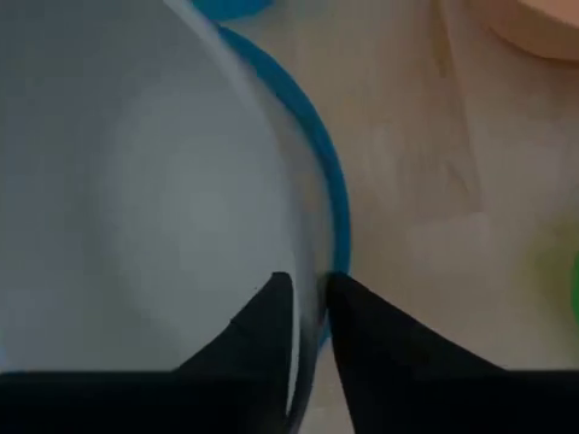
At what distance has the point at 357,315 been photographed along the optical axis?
80mm

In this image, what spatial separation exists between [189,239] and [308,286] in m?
0.086

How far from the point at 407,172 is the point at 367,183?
2.3 centimetres

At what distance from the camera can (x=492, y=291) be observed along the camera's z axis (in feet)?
0.685

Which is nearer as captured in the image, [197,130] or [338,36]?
[197,130]

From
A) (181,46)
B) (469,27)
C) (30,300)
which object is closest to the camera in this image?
(181,46)

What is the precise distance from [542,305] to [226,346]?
20.0 cm

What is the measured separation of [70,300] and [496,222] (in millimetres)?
212

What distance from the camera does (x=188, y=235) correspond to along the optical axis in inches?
6.35

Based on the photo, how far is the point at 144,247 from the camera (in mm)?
166

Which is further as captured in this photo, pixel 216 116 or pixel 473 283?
pixel 473 283

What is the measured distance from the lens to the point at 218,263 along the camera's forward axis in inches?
6.22

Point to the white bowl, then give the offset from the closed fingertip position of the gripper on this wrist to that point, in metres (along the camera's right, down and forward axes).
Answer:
(121,193), offset (-0.079, -0.030, 0.056)

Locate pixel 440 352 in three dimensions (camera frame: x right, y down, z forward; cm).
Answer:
(2.5, 2.2, 6.4)

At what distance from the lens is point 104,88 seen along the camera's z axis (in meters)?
0.146

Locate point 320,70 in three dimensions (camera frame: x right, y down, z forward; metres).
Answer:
(0.018, -0.089, 0.237)

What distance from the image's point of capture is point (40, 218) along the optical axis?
0.528 ft

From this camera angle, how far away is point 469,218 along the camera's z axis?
0.214 m
